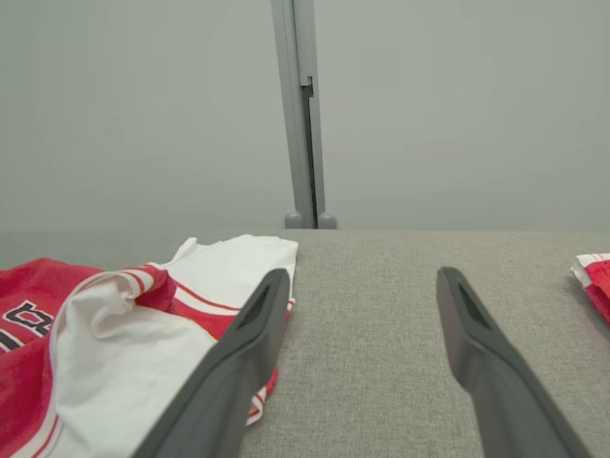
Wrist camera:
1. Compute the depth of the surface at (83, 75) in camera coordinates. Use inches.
27.4 in
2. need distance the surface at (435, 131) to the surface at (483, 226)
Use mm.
224 mm
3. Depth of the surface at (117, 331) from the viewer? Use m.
0.207 m
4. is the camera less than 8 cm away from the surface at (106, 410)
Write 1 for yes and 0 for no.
0
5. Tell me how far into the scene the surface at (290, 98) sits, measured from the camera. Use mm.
651 mm
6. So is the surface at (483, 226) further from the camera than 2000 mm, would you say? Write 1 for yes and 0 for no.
0
